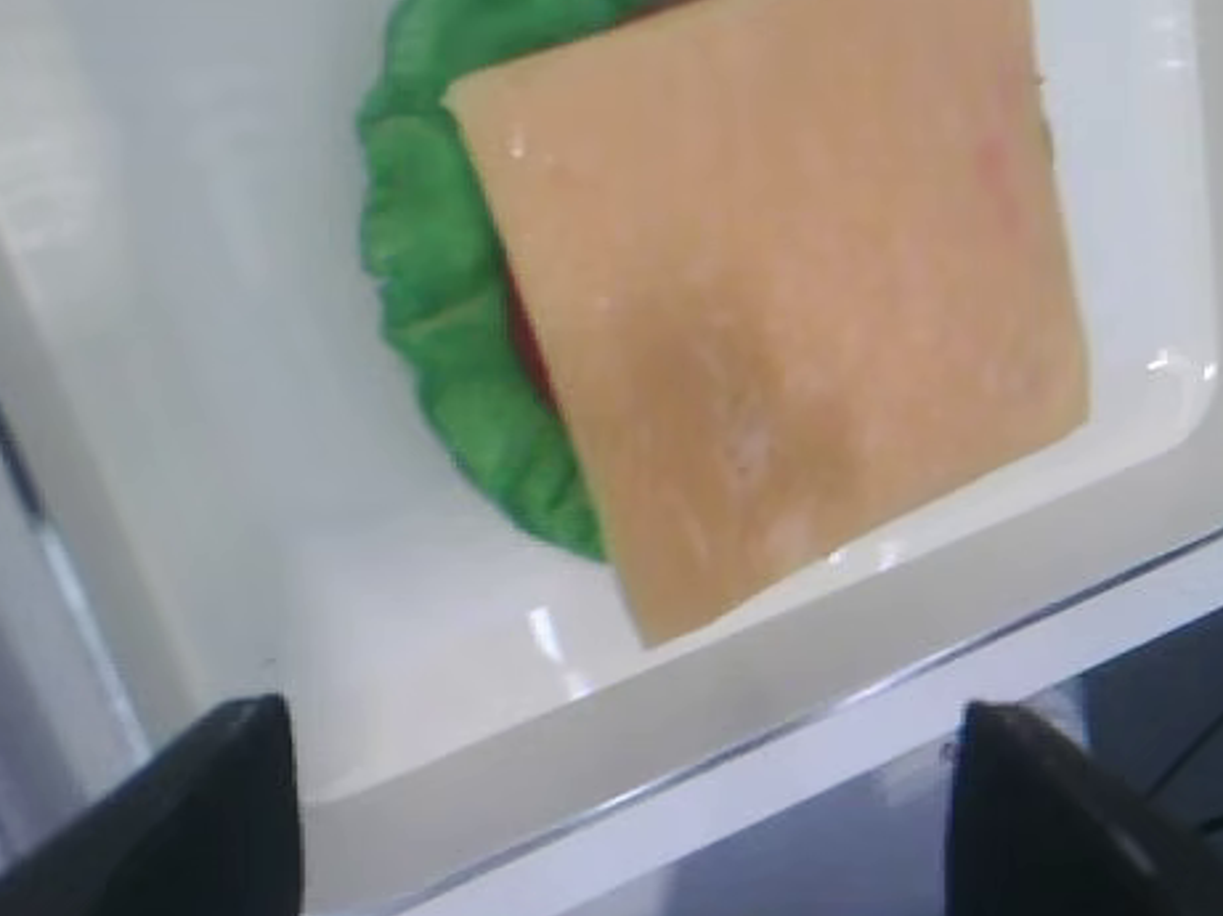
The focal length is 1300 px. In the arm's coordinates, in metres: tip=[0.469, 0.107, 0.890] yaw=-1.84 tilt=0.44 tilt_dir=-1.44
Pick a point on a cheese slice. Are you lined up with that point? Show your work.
Cheese slice: pixel (770, 197)
Spot straight below the gripper: (355, 494)
Gap right in the image ≈ 0.049 m
Gap up in the image ≈ 0.050 m
Image right, in the arm's axes = (cos(yaw), sin(yaw)) = (cos(-1.84), sin(-1.84)) = (-0.266, -0.964)
Image up, in the arm's axes = (-sin(yaw), cos(yaw)) = (0.964, -0.266)
Move = gap right * image right + gap up * image up = 0.049 * (-0.266, -0.964) + 0.050 * (0.964, -0.266) = (0.035, -0.061) m
Goal = tip + move = (0.469, 0.107) + (0.035, -0.061) = (0.504, 0.046) m
Distance to move = sqrt(0.035^2 + (-0.061)^2) = 0.070 m
Lined up (within 0.02 m)? 0.070 >= 0.02, so no
